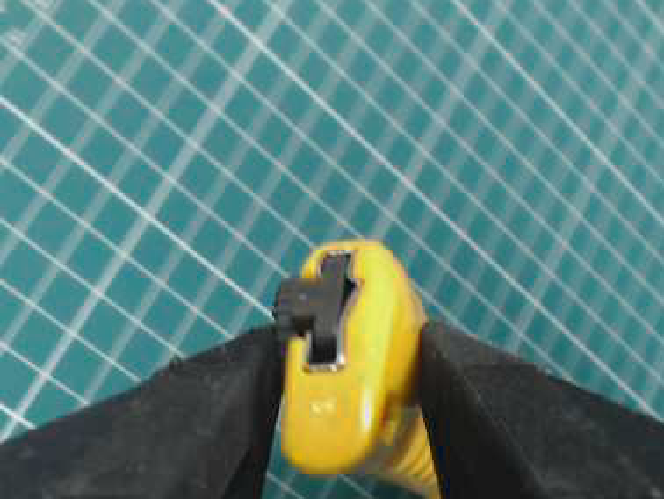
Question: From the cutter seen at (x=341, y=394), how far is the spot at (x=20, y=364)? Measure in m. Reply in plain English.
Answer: It comes to 0.092 m.

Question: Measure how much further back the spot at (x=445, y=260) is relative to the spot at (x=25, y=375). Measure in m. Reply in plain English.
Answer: That's about 0.057 m.

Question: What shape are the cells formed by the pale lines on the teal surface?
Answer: Squares

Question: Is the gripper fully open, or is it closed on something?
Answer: The gripper is closed on an object.

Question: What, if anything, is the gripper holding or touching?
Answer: A yellow tool with a black slider

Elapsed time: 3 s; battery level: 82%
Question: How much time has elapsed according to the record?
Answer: The elapsed time is 3 s.

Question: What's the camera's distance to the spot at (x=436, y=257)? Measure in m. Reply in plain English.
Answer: Roughly 0.264 m.

